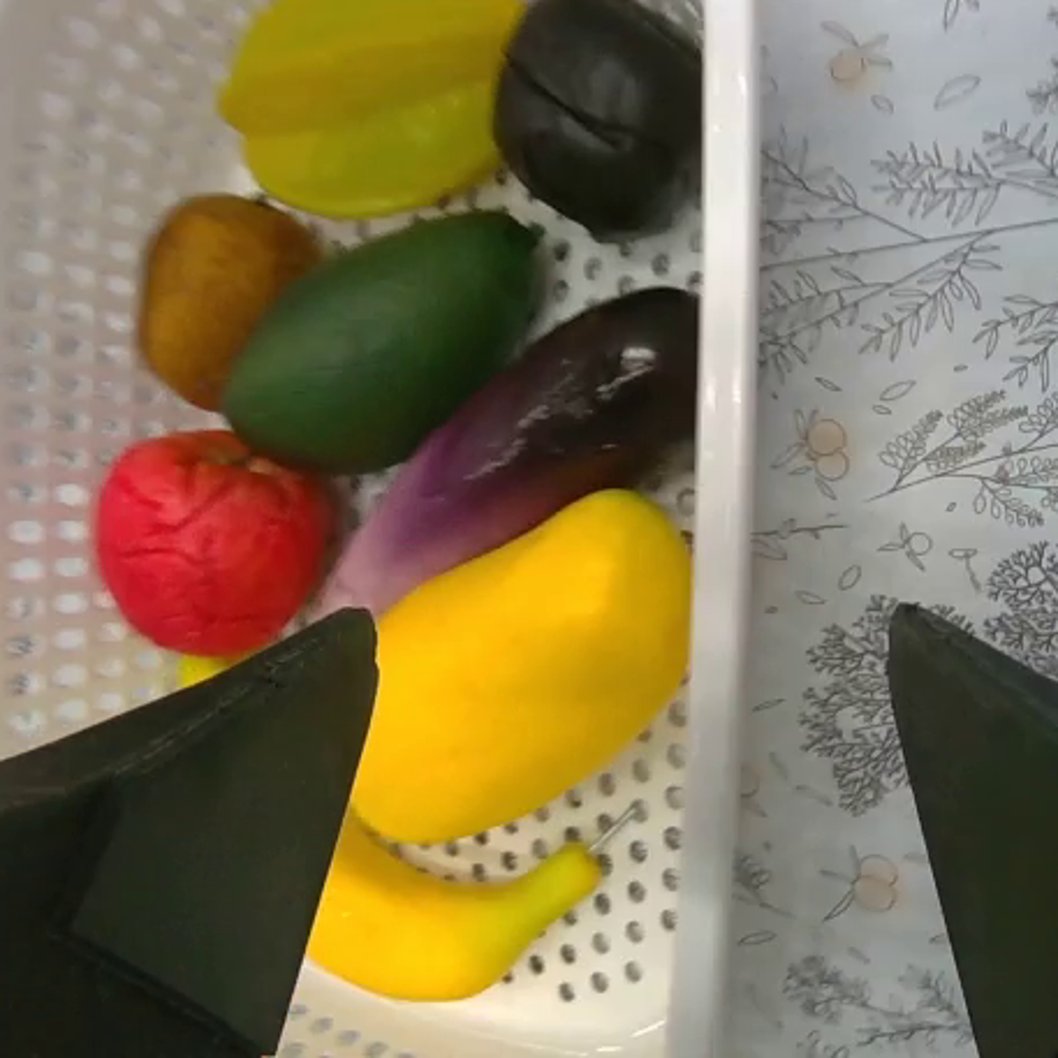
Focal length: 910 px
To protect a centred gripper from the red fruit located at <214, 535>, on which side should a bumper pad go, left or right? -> left
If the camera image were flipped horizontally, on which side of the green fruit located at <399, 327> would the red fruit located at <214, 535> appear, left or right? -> right
